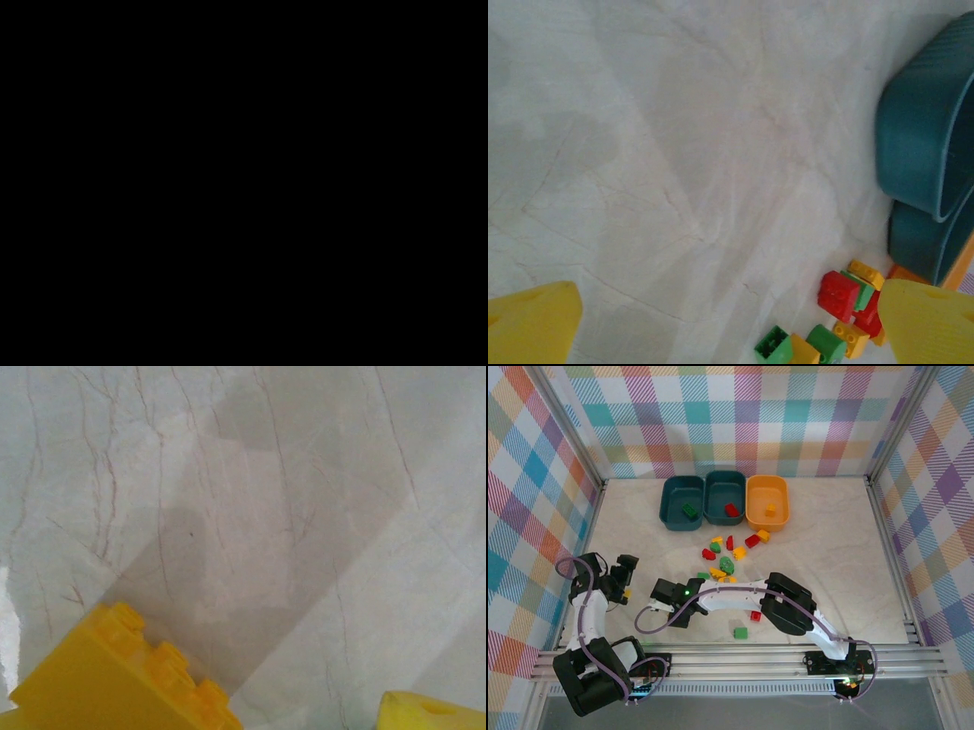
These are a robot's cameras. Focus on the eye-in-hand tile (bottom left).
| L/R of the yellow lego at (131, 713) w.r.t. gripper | left |
